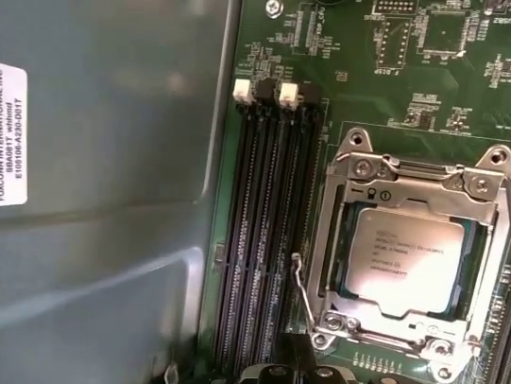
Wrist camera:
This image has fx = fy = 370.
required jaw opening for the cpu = 44 millimeters
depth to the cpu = 155 millimeters
